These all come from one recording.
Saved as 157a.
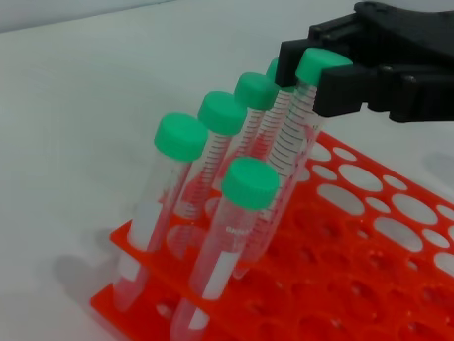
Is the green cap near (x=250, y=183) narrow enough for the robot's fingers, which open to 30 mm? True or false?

True

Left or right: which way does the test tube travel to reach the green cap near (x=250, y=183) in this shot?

Right

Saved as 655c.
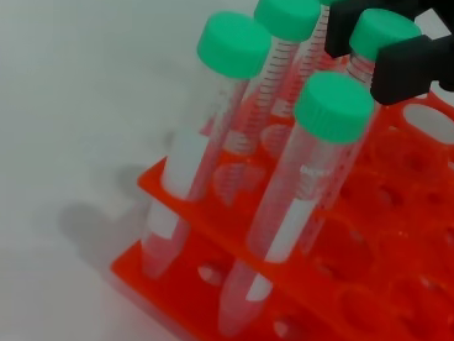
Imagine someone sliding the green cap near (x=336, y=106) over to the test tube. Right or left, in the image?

Left

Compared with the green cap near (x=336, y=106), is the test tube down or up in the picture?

Up

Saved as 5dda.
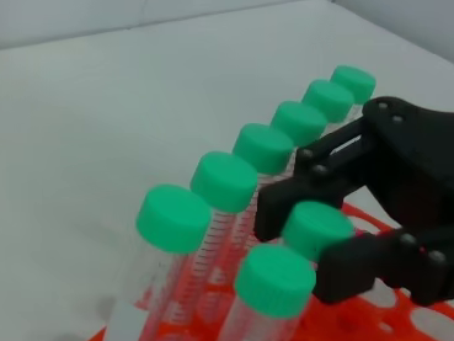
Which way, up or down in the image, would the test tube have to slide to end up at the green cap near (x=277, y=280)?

Down

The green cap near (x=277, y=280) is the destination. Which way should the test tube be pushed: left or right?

Right

